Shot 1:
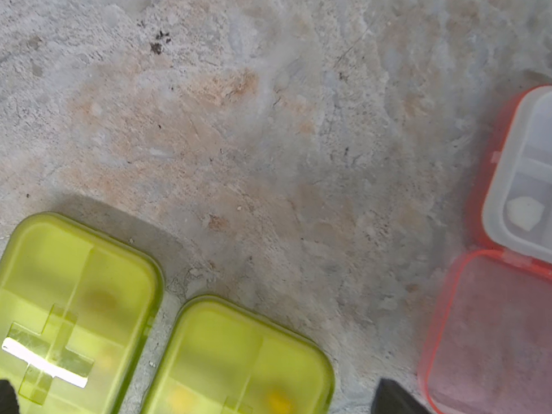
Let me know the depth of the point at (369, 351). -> 19.4cm
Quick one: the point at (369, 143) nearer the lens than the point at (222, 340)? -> No
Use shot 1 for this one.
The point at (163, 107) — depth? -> 17.4cm
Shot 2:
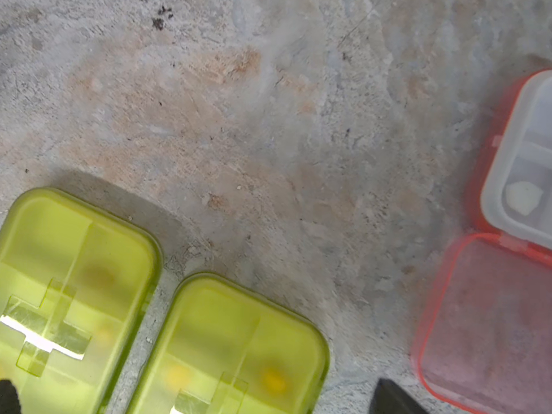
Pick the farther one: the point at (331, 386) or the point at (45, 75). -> The point at (331, 386)
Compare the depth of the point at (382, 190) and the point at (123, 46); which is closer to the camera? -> The point at (123, 46)
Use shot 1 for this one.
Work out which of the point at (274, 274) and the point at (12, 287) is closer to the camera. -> The point at (12, 287)
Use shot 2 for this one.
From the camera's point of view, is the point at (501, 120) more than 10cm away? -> Yes
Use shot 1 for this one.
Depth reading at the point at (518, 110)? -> 19.3cm
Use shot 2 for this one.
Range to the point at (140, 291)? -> 15.6cm
